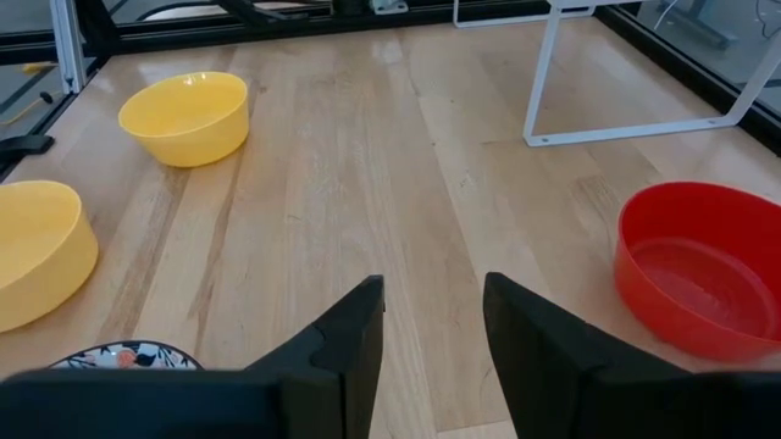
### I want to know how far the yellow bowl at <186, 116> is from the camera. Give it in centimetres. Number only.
43.2

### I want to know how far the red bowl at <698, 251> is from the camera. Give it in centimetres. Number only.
28.2

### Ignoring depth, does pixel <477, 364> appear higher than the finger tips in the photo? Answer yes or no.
no

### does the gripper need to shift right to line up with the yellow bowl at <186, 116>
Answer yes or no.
no

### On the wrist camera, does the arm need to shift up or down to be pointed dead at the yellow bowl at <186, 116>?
up

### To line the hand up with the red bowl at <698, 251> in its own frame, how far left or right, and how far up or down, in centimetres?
right: 21.0, down: 6.5

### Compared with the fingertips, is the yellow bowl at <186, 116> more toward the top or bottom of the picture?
top

